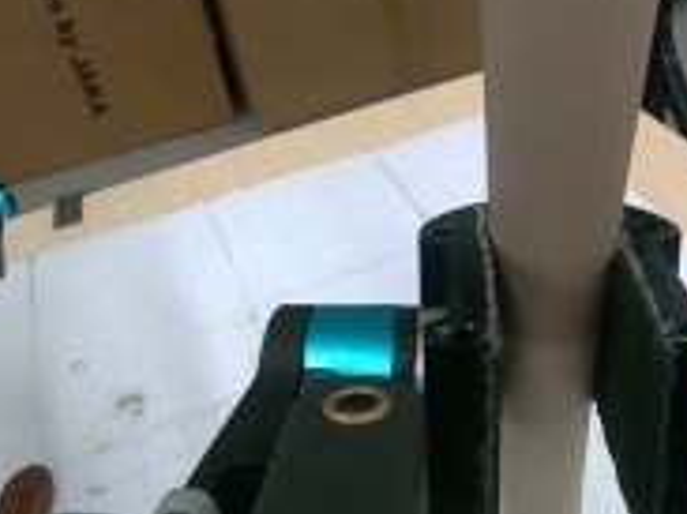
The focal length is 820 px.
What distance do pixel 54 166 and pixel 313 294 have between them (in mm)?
1656

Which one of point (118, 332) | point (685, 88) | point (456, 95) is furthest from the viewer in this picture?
point (685, 88)

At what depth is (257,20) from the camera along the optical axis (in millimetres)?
1885

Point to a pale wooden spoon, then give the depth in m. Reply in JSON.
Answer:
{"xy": [580, 76], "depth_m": 0.072}

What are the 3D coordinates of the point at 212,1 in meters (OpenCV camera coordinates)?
(-0.307, -0.611, 1.999)

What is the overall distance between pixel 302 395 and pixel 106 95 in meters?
2.003

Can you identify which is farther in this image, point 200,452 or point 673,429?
point 200,452

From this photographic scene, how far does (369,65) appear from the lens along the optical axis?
2.029 metres

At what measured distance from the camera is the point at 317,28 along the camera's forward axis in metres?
1.937

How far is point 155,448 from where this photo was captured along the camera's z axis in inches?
17.09

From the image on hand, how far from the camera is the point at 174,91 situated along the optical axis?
2.011m

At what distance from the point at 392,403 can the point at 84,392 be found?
440mm

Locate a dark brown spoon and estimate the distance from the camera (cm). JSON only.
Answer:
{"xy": [20, 504], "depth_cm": 40.5}

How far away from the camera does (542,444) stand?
0.351ft

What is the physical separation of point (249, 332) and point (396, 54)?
5.425ft

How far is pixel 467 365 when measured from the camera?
0.076 m

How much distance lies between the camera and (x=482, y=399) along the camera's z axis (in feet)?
0.250

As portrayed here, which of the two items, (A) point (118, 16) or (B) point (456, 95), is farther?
(A) point (118, 16)

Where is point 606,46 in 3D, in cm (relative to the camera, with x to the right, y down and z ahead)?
(2.3, -1.9, 7.0)
